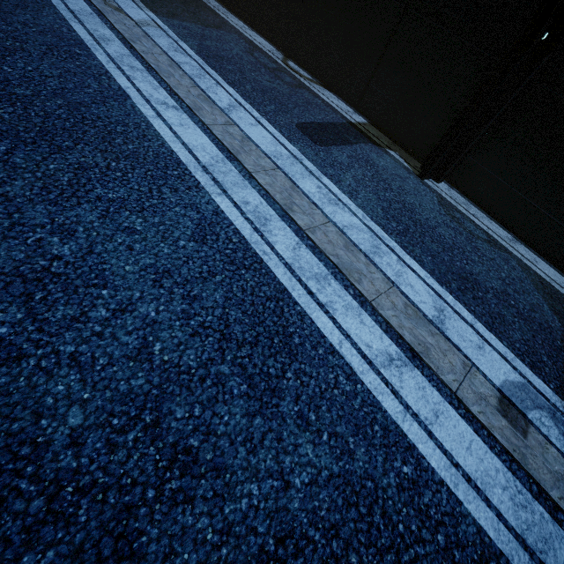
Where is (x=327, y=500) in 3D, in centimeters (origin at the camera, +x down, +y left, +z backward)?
(154, -32, -198)

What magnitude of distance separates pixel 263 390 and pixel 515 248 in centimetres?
622

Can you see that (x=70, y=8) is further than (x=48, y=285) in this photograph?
Yes

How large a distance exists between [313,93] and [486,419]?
7876mm

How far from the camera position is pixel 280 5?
8367 mm

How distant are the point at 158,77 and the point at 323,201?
12.5 feet

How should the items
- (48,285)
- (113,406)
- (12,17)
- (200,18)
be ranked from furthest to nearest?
(200,18)
(12,17)
(48,285)
(113,406)

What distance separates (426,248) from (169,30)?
759 cm

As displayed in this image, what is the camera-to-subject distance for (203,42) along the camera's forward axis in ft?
22.6

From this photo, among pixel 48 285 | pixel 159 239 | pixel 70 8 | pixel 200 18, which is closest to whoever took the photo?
pixel 48 285

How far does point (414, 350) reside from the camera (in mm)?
3111

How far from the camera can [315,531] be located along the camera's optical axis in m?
1.85

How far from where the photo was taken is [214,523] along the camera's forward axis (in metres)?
1.71

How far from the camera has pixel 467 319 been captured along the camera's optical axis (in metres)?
3.79

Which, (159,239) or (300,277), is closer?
(159,239)

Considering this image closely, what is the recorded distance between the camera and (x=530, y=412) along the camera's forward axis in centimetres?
318

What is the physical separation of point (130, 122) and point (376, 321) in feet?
13.8

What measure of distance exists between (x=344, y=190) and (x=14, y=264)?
431 centimetres

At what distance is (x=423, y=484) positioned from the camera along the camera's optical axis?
2275mm

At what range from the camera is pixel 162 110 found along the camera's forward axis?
4363 mm

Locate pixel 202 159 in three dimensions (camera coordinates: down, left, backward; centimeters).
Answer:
(-172, 112, -395)

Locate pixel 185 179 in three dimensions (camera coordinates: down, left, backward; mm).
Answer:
(-1296, 1218, -3561)

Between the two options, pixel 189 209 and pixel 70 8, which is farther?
pixel 70 8
